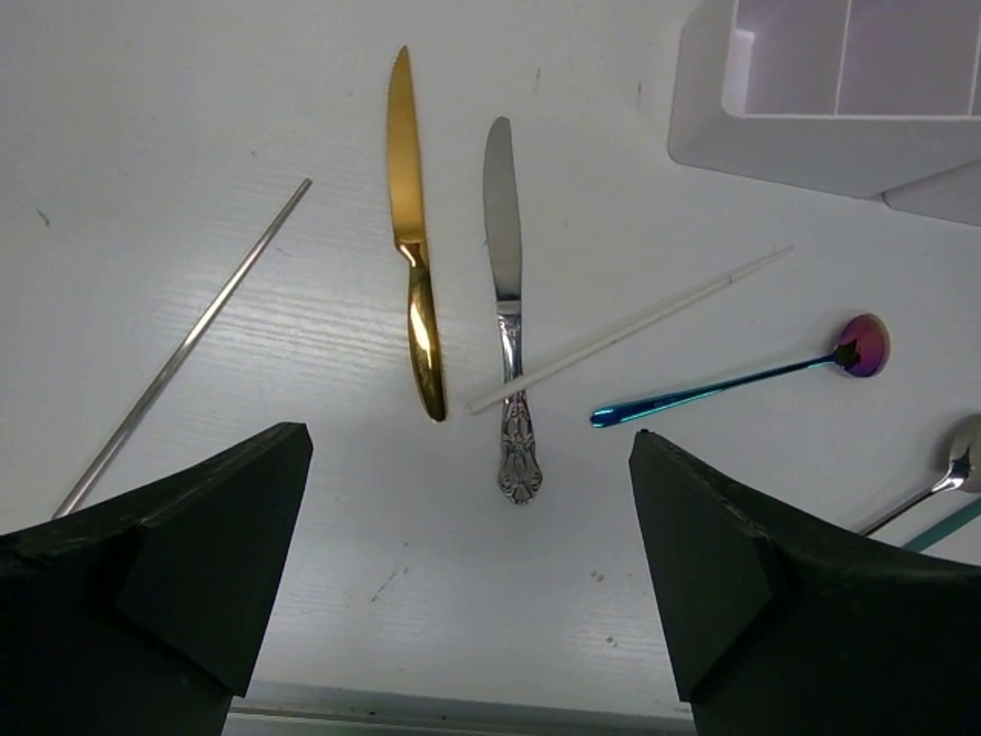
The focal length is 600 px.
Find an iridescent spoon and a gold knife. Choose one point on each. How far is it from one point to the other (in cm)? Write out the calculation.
Iridescent spoon: pixel (860, 353), depth ≈ 37.5 cm
Gold knife: pixel (403, 131), depth ≈ 34.7 cm
Gap in the image plane ≈ 31.0 cm
Depth gap = 37.5 - 34.7 = 2.8 cm
Total distance = sqrt(gap in the image plane^2 + depth gap^2) = sqrt(31.0^2 + 2.8^2) = 31.1 cm
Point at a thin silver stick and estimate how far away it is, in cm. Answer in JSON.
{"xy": [172, 367], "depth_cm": 33.4}
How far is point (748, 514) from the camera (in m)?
0.090
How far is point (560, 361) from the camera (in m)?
0.360
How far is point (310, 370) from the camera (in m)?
0.344
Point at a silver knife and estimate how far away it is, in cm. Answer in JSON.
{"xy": [518, 476], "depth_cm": 35.7}
